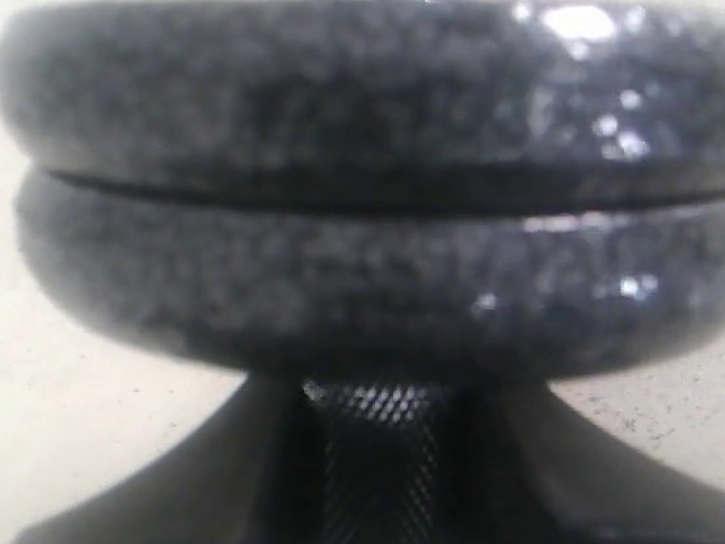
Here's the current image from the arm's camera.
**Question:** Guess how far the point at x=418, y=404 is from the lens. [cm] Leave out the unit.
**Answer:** 9.2

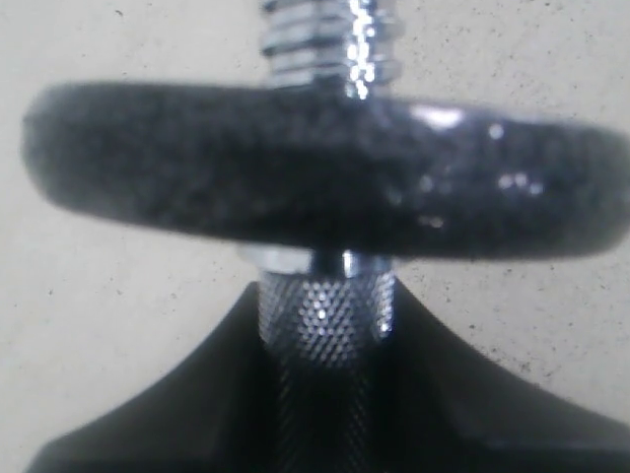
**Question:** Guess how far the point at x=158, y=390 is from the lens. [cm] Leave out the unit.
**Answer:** 7.5

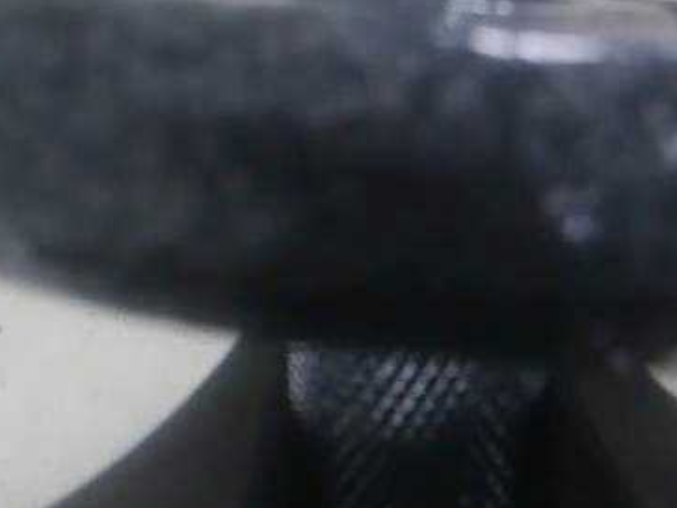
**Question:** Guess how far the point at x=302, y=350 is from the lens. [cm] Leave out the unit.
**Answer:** 10.1

